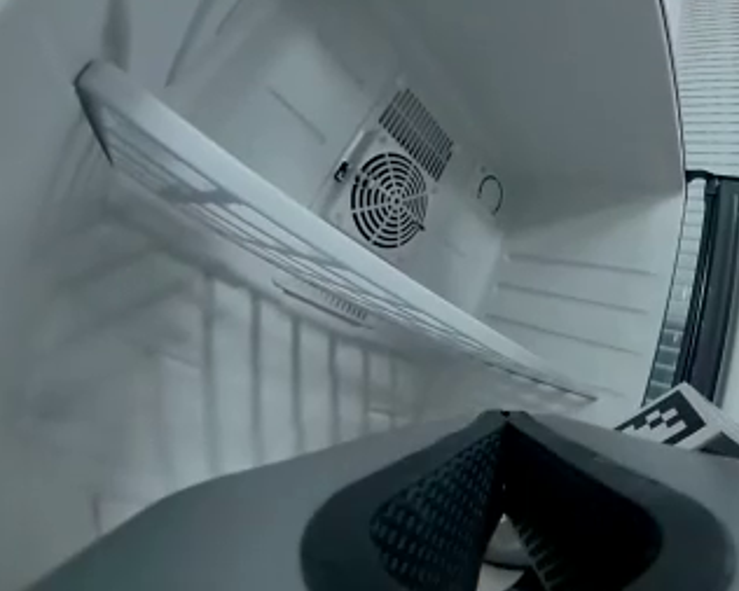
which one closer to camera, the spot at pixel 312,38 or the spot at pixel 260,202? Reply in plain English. The spot at pixel 260,202 is nearer.
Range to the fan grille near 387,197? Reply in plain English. That's 11.4 inches.
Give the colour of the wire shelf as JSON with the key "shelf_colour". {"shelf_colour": "white"}
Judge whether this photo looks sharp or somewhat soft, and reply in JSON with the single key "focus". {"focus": "somewhat soft"}
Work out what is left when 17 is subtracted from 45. 28
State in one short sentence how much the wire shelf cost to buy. I can't tell the shelf's price from a photo.
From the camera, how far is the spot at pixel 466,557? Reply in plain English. It's about 3.6 inches away.
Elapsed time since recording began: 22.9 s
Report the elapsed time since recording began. 22.9 s
